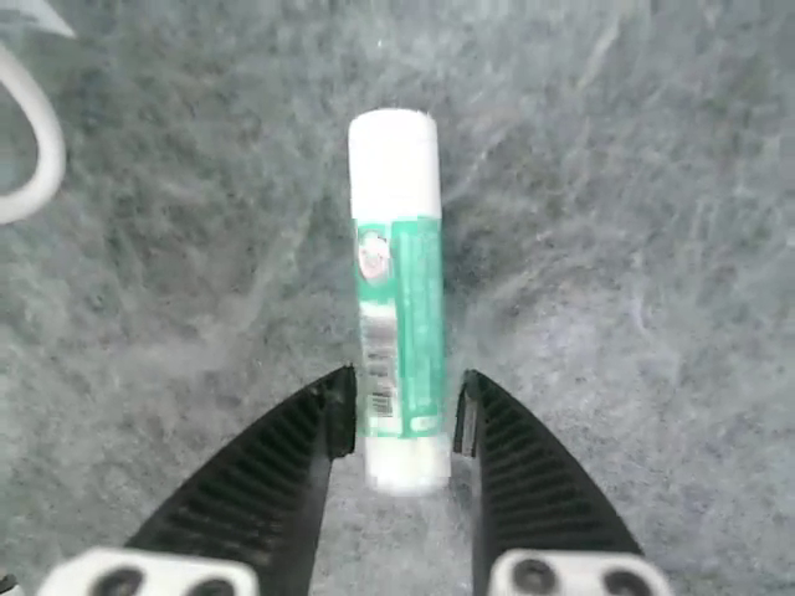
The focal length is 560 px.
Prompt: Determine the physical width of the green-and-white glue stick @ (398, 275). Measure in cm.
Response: Approximately 2 cm

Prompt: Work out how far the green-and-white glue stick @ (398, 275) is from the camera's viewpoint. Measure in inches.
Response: Approximately 5 in

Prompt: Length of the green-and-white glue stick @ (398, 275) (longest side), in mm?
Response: Approximately 83 mm

